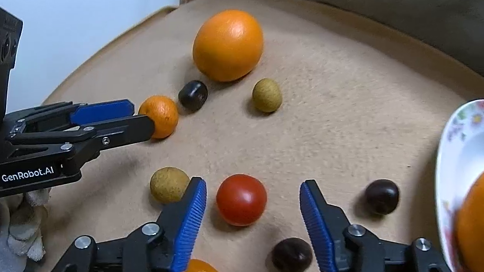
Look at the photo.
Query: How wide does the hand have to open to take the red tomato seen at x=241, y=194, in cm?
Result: Approx. 3 centimetres.
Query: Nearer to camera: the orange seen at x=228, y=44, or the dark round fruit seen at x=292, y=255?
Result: The dark round fruit.
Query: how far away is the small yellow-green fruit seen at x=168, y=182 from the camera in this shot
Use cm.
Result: Approx. 15 centimetres.
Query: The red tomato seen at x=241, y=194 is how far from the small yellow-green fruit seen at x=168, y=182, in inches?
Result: Approx. 2 inches.
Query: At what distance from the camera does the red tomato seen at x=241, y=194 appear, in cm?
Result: Approx. 13 centimetres.
